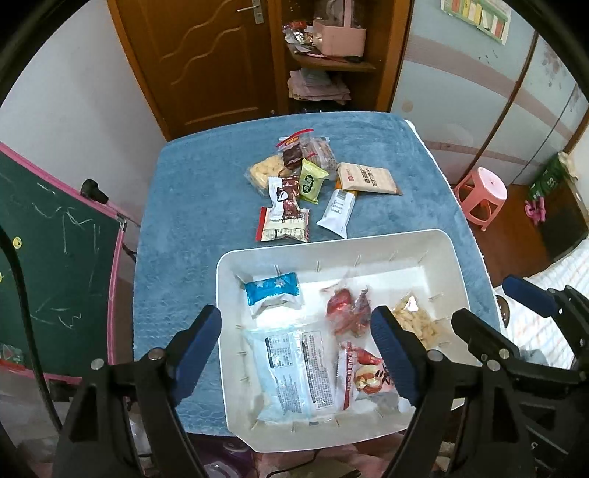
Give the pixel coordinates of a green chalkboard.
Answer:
(55, 257)

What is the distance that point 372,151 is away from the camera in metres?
0.442

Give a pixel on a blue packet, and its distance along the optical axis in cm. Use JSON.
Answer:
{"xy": [272, 292], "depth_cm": 30.4}

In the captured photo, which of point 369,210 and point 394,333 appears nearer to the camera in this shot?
point 394,333

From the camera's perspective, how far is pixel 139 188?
1.059 m

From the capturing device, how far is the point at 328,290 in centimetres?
32.4

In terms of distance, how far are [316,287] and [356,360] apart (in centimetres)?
12.0

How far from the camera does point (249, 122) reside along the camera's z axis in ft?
1.638

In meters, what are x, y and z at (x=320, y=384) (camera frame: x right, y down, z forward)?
(0.035, 0.167, 0.249)

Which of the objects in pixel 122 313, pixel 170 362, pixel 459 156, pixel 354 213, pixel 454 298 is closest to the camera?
pixel 170 362

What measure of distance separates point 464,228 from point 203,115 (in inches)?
61.41

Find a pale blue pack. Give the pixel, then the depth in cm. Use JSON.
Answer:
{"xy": [291, 375], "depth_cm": 25.0}

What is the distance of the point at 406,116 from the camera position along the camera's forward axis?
76.1cm

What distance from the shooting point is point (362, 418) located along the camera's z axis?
0.229m

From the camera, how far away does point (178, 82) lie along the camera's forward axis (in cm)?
96.1

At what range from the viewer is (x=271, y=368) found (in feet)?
0.830

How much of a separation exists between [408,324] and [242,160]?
0.431 metres

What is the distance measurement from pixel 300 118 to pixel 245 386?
571 mm

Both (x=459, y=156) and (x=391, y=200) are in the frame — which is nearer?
(x=391, y=200)

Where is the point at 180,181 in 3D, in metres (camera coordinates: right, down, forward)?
(-0.241, -0.149, 0.430)

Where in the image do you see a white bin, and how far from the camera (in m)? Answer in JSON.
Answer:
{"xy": [455, 268], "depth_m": 0.251}
